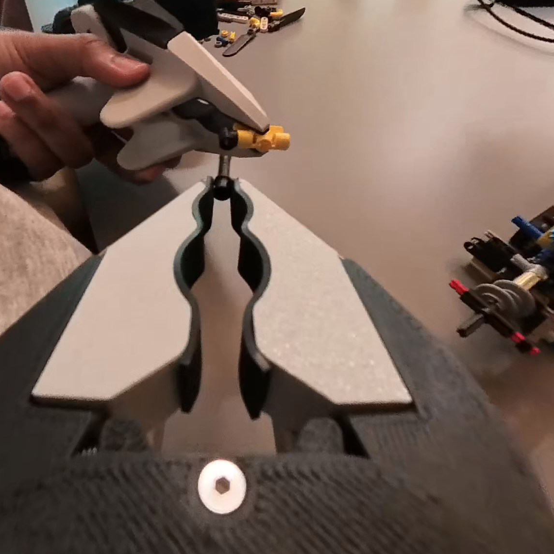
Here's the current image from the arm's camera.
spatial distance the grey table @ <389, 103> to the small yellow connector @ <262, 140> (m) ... 0.237
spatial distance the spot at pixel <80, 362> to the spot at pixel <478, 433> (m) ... 0.065
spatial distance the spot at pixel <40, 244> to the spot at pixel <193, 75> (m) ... 0.102
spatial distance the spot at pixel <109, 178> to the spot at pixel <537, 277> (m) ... 0.256
